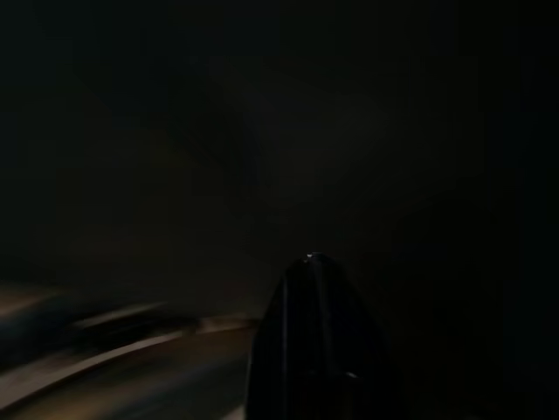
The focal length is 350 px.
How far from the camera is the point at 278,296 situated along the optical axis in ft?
0.292

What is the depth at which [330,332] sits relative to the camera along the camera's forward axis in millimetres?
74

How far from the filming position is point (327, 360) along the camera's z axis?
0.069 m
